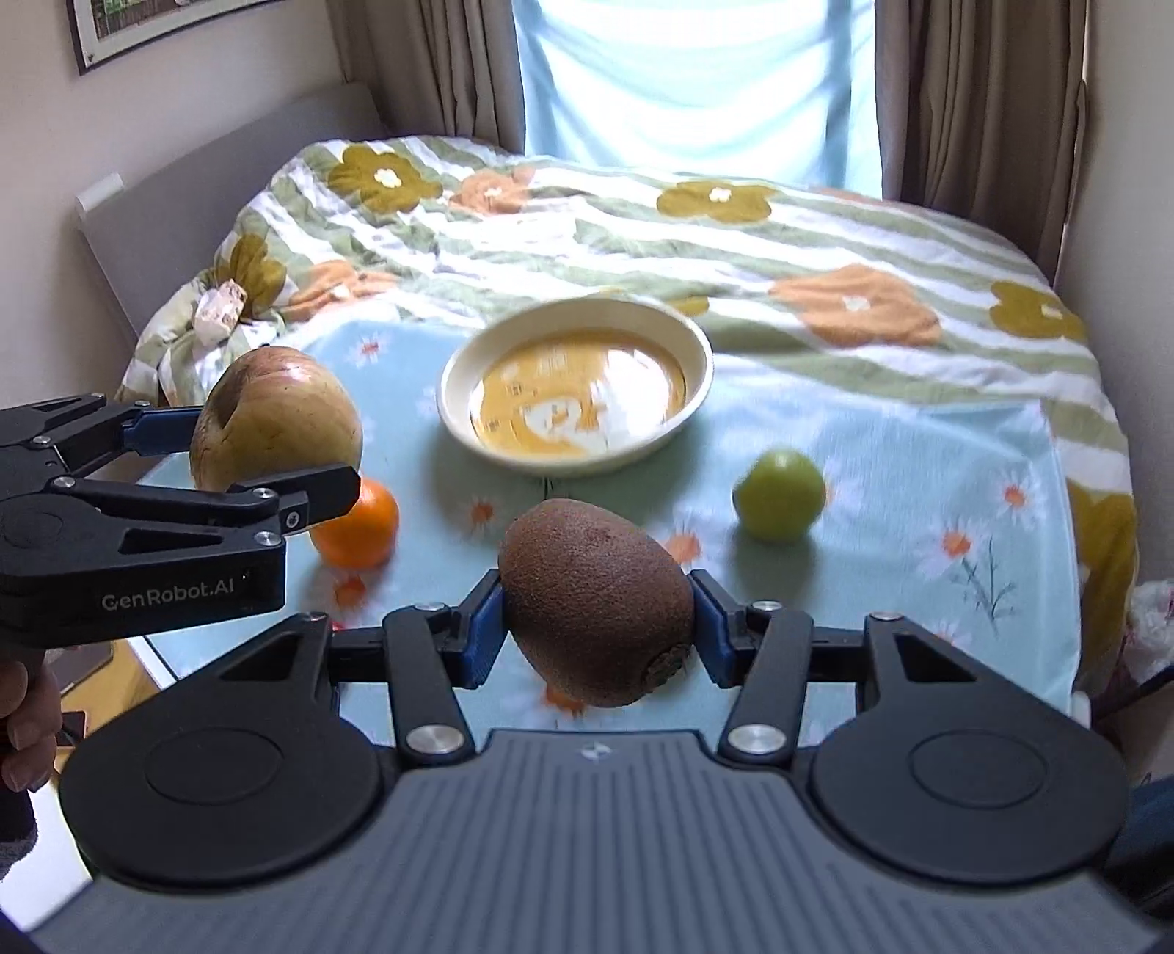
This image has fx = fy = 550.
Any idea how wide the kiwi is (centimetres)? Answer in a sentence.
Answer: A gripper closing on the kiwi needs an opening of about 4.2 cm.
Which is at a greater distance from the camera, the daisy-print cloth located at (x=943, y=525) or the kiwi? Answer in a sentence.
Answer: In terms of distance to the camera, between the daisy-print cloth located at (x=943, y=525) and the kiwi the larger belongs to the daisy-print cloth.
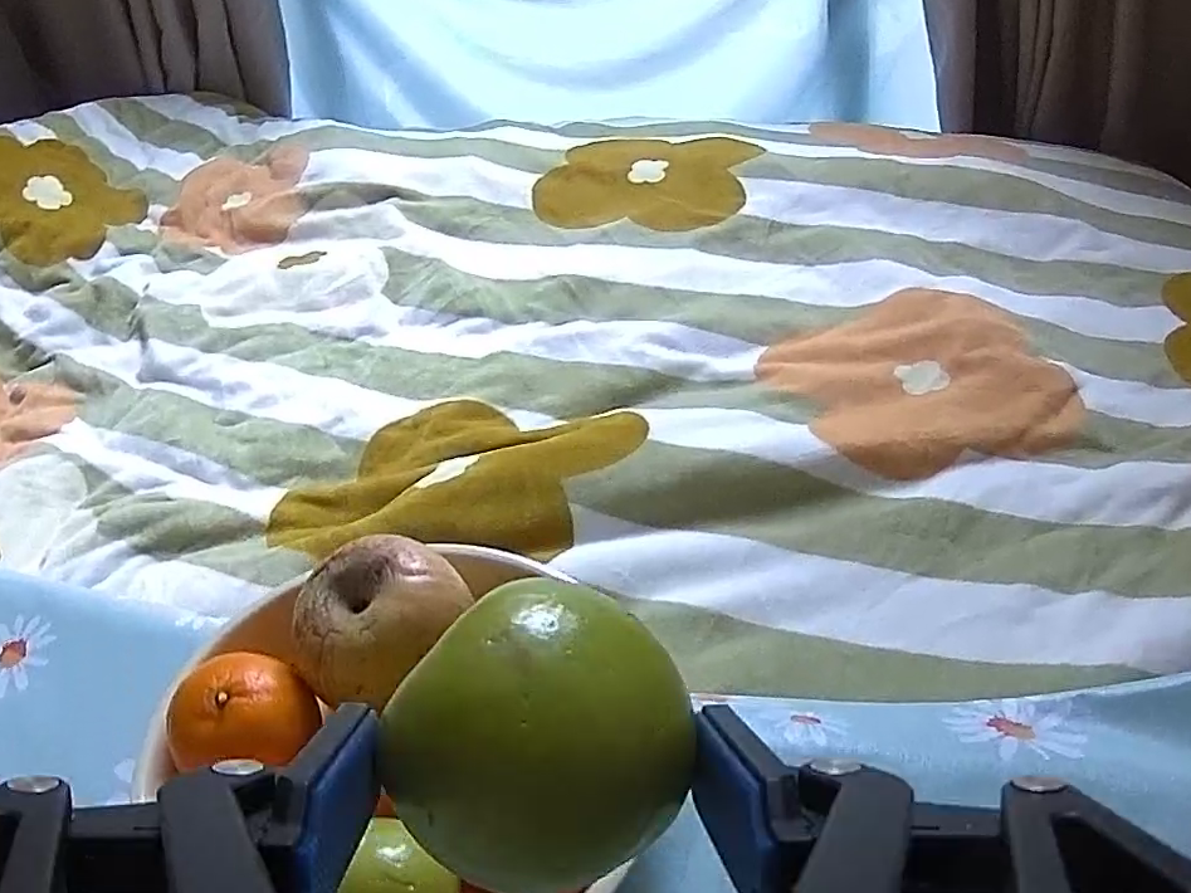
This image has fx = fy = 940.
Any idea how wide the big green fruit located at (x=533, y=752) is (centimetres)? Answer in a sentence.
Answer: A gripper closing on the big green fruit located at (x=533, y=752) needs an opening of about 4.5 cm.
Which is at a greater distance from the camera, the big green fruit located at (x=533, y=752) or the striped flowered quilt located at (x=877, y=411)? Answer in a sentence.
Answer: In terms of distance to the camera, between the big green fruit located at (x=533, y=752) and the striped flowered quilt the larger belongs to the striped flowered quilt.
